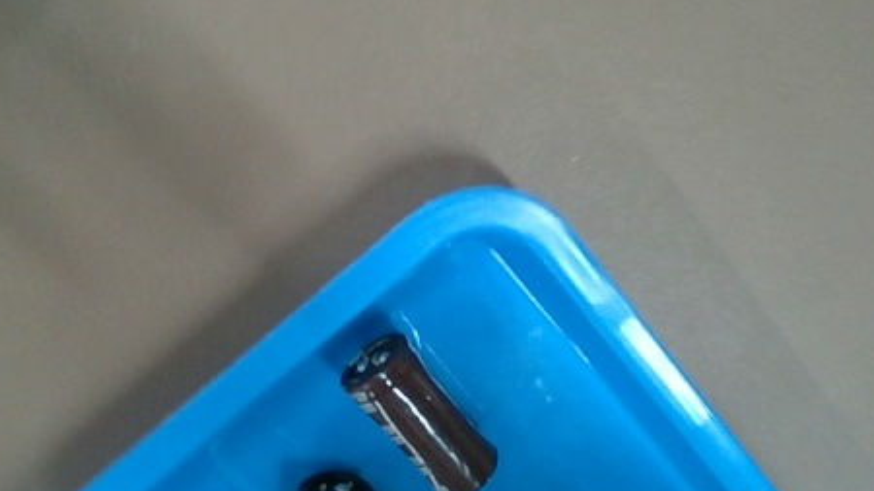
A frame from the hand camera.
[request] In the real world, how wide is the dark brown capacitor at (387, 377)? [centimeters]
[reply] 2.4
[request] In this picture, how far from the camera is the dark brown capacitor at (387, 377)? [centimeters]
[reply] 26.1
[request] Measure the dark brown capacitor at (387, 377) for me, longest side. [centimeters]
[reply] 6.7
